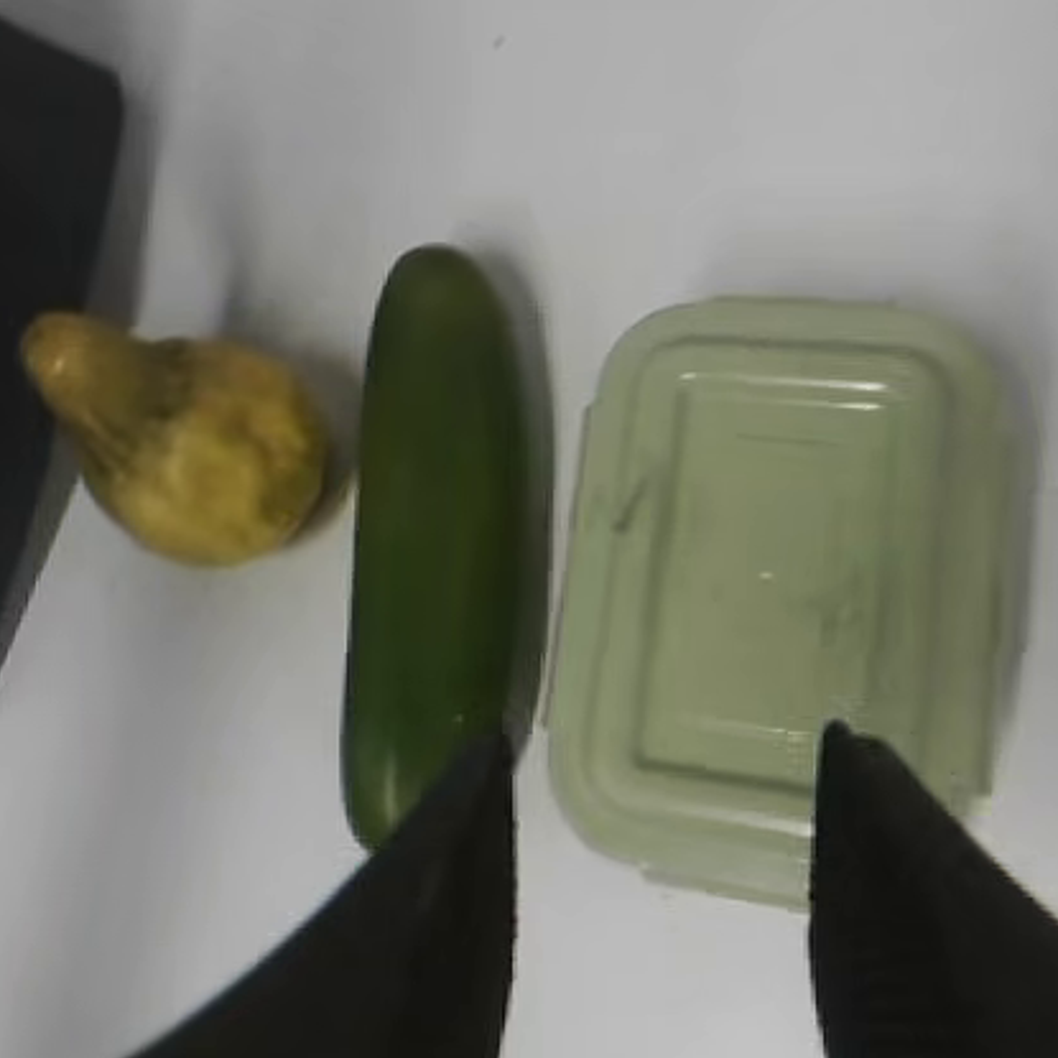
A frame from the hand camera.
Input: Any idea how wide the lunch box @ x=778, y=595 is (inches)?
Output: About 5.0 inches across.
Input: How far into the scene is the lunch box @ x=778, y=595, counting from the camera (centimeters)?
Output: The camera is 30.0 centimeters from the lunch box @ x=778, y=595.
